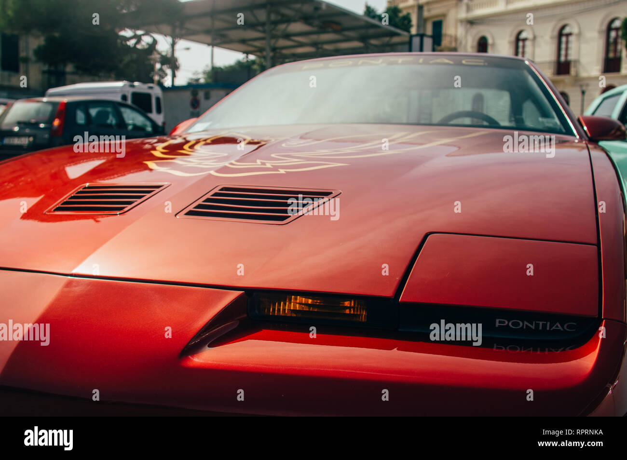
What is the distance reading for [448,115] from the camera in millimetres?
2354

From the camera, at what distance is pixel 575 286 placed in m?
0.95

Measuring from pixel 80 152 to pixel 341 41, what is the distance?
2609cm

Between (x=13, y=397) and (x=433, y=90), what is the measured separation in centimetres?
209

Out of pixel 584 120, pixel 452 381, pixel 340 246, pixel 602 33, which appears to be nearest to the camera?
pixel 452 381

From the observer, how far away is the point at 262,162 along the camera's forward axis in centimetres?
147

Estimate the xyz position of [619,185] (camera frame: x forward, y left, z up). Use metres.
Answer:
(1.23, -0.68, 0.10)

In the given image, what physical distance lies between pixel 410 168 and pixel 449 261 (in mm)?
399

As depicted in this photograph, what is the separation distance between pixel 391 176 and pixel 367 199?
0.14 m

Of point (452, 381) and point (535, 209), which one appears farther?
point (535, 209)

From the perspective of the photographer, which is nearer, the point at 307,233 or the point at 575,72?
the point at 307,233

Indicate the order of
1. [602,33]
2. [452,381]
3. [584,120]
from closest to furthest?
[452,381]
[584,120]
[602,33]

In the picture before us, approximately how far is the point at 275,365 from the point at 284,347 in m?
0.05

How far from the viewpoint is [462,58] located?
7.92ft

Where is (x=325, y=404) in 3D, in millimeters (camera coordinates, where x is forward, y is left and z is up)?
(875, -20, -277)

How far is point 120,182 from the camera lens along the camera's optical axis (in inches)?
56.4

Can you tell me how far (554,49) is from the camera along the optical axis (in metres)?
36.5

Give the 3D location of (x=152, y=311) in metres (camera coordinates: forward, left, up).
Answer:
(0.97, 0.28, -0.14)

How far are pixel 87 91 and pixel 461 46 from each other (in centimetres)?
3053

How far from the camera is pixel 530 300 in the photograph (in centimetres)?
94

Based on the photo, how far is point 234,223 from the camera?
1154 mm

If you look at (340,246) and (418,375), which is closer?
(418,375)

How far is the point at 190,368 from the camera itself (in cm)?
92
